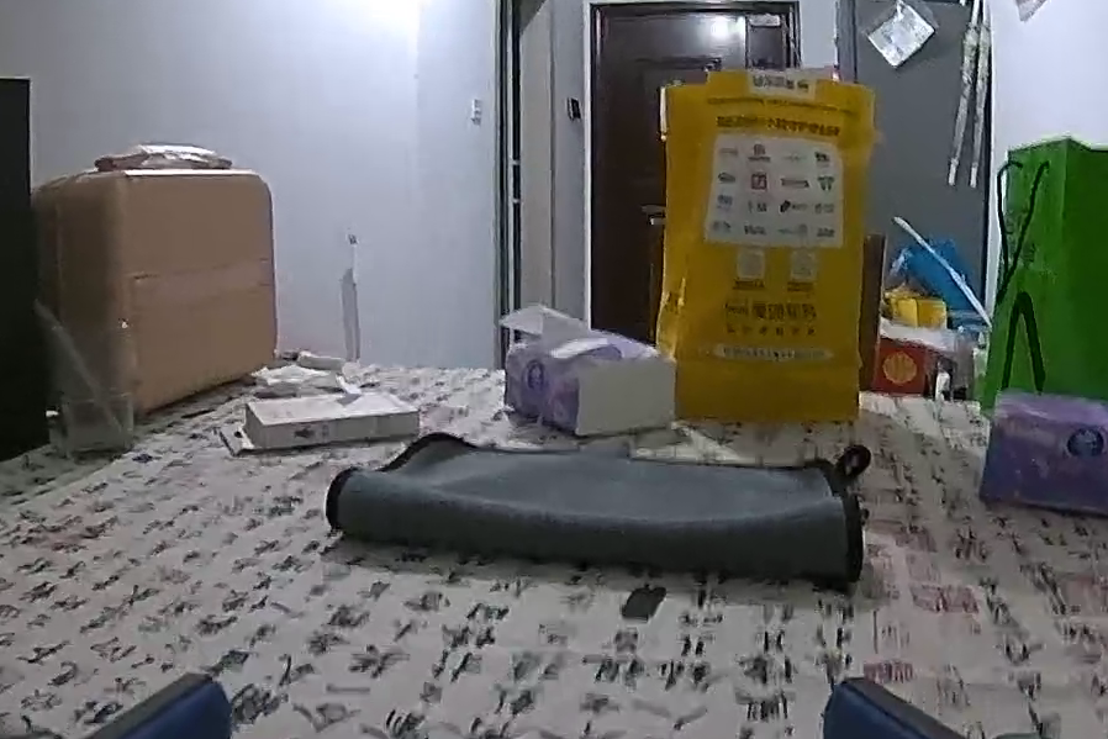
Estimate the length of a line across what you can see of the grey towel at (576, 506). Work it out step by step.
True span ≈ 29.2 cm
Opposite edges: (327, 499), (861, 516)
Span in pixels = √((861 − 327)² + (516 − 499)²) = 534 px
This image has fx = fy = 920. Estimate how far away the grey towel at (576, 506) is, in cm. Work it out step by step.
Depth = focal length × true span / span in pixels = 920 × 29.2 / 534 = 50.3 cm
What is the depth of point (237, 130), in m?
3.242
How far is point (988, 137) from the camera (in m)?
2.886
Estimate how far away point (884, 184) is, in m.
3.071
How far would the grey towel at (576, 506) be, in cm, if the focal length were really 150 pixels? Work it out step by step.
Depth = focal length × true span / span in pixels = 150 × 29.2 / 534 = 8.2 cm
